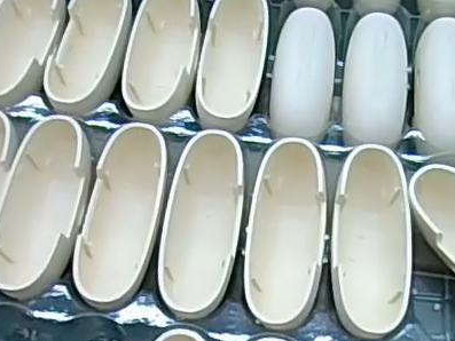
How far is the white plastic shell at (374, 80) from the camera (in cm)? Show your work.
Opposite edges: (379, 12), (371, 143)
Actual size ≈ 5.6 cm
Apparent size = √((379 − 371)² + (143 − 12)²) = 131 px
Focal length ≈ 680 px
Distance = focal length × actual size / apparent size = 680 × 5.6 / 131 = 29.1 cm
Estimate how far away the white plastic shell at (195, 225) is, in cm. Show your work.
Opposite edges: (219, 130), (184, 319)
Actual size ≈ 7.4 cm
Apparent size = √((219 − 184)² + (319 − 130)²) = 192 px
Distance = focal length × actual size / apparent size = 680 × 7.4 / 192 = 26.2 cm
